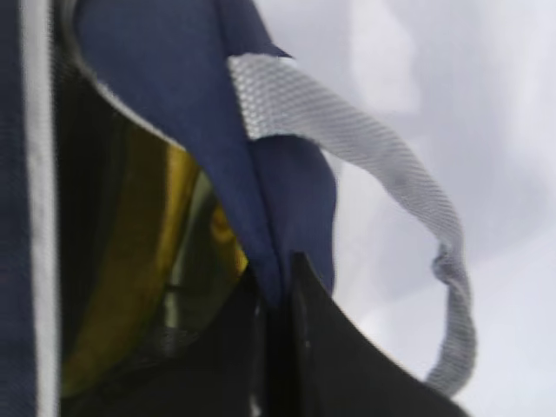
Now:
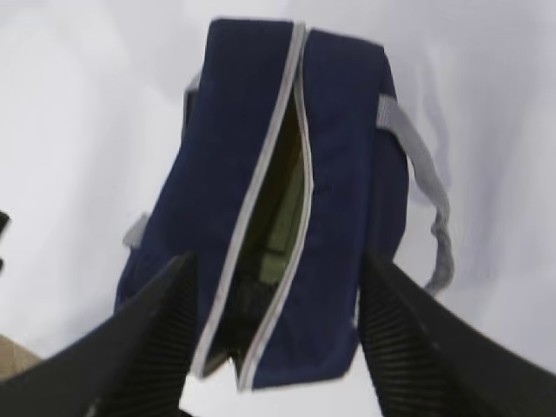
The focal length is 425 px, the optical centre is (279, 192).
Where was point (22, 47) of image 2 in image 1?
out of view
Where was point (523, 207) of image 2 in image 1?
[532, 167]
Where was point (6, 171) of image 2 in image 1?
out of view
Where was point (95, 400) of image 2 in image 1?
on the gripper
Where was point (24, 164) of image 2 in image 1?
out of view
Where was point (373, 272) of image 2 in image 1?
on the gripper
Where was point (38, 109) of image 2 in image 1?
out of view
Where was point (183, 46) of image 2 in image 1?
out of view
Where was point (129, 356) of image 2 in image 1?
on the gripper
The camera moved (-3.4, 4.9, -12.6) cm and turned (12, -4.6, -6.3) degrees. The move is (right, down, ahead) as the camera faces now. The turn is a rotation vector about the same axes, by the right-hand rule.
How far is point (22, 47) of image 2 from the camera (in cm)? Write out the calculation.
Match in image 1: out of view, so can't triangulate
Estimated depth ~ 57.9 cm
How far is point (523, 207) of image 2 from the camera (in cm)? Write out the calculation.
Match in image 1: (532, 167)
Lens distortion: small
Without the rotation = (532, 167) rotated by (-12, 4.6, 6.3) degrees = (582, 290)
Parallax in y = 290 - 207 = 83 px
Pixels from centre = 290 - 192 = 98 px
Depth = (focal length * move down - pixels from centre * move ahead) / parallax = (425 * 4.9 - 98 * (-12.6)) / 83 = (2082.5 - (-1234.8)) / 83 = 3317.3 / 83 = 40.0 cm
